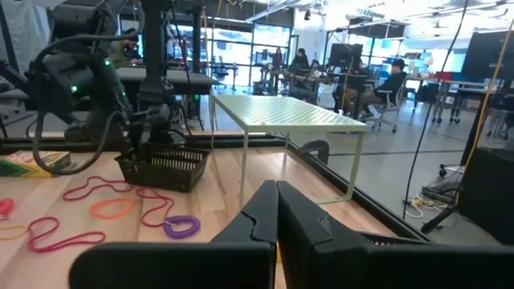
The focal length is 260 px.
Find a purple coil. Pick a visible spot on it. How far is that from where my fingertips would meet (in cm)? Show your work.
Where the fingertips would meet: pixel (280, 191), depth ~ 10.9 cm
Purple coil: pixel (175, 220), depth ~ 40.4 cm
Ahead = object depth - fingertip depth = 40.4 - 10.9 = 29.5 cm
Right of the fingertips ~ -13.3 cm
Down from the fingertips ~ 9.6 cm
Straight-line distance = sqrt(ahead**2 + right**2 + down**2) = sqrt(29.5**2 + (-13.3)**2 + 9.6**2) = 33.8 cm
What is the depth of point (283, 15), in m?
4.668
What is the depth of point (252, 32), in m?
4.595
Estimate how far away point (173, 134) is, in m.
0.725
